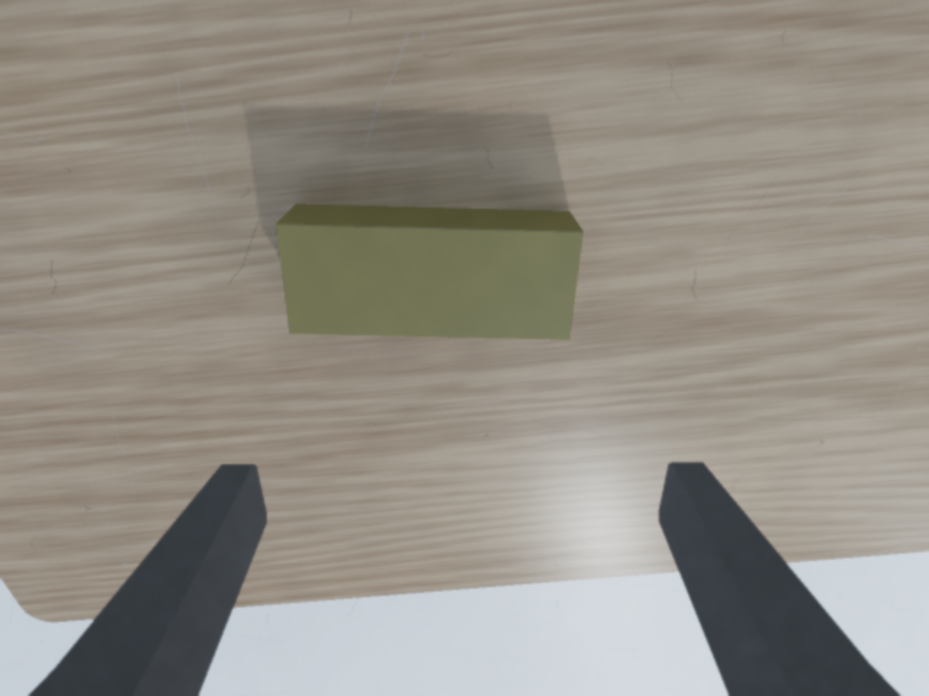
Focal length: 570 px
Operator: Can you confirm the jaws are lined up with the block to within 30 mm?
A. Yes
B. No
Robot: A. Yes
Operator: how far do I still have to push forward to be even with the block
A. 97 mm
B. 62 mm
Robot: A. 97 mm
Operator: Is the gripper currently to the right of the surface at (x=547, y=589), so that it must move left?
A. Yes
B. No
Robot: B. No
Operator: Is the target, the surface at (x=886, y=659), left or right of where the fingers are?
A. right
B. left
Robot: A. right
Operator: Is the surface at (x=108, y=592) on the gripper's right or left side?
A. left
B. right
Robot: A. left
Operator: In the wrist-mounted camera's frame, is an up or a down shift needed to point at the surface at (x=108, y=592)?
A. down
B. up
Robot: A. down
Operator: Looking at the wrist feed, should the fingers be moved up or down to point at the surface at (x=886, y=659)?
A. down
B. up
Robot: A. down
